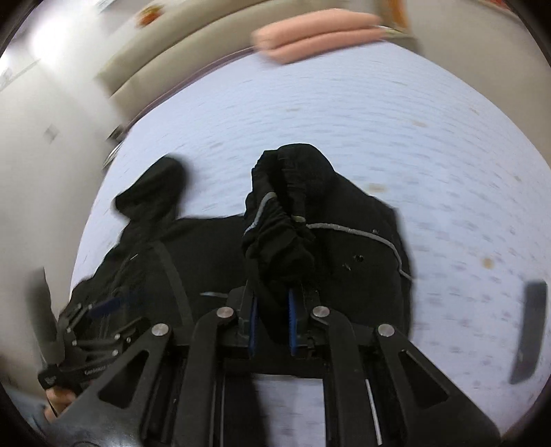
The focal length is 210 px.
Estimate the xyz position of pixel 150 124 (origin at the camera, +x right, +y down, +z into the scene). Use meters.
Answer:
(-0.793, -0.627, 1.108)

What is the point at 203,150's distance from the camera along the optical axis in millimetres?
618

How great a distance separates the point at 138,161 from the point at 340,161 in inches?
36.20

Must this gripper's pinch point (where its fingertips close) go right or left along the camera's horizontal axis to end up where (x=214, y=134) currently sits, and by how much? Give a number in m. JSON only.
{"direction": "left", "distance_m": 0.196}

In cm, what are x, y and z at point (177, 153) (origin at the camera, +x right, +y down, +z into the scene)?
(-34.4, -24.7, 68.7)

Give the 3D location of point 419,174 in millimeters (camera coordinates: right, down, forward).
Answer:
(269, -86, 316)

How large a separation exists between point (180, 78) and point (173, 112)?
0.415 meters

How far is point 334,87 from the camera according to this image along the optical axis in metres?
0.545

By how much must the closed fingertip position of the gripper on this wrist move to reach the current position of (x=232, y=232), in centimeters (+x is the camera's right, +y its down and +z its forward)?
(-7.3, -1.7, 24.1)

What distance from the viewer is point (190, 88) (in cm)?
114.4

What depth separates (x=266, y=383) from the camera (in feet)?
0.766

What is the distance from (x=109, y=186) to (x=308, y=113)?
3.495 feet

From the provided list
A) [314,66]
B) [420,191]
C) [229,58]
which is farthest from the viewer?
[229,58]

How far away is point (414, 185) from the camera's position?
312 mm

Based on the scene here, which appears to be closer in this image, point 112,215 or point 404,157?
point 404,157

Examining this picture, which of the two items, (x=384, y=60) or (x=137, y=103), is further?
(x=137, y=103)

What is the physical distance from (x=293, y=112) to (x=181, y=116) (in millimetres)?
671

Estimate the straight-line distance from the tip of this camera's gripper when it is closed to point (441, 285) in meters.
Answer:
0.268

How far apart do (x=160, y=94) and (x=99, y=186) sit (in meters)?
1.011

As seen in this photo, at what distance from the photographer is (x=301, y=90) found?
0.597 meters

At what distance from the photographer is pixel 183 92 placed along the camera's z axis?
1.180 m

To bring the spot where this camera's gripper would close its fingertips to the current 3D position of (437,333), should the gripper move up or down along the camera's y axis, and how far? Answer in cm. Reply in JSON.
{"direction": "down", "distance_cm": 11.8}

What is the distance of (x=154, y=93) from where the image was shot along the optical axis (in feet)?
3.918

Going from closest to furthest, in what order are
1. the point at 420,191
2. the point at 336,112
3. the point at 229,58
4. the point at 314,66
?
the point at 420,191 → the point at 336,112 → the point at 314,66 → the point at 229,58

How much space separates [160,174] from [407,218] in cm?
58.0

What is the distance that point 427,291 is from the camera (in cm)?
23.2
